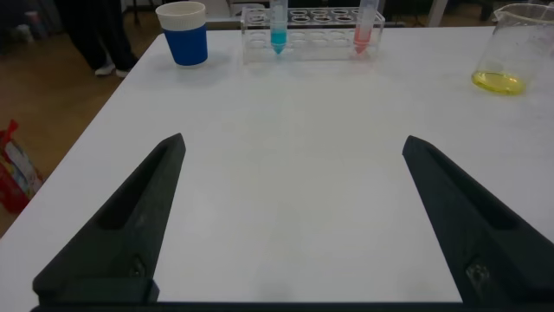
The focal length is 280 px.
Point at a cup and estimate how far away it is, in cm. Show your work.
Location: (182, 16)
Opposite edges: (165, 36), (205, 32)
Size in the image = sqrt((205 - 165)^2 + (36 - 32)^2) = 40 px
True size: about 6.5 cm
Distance = focal length * true size / size in the image = 280 * 6.5 / 40 = 45.5 cm
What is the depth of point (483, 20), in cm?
273.3
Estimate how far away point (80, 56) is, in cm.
223.5
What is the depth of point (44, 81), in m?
1.938
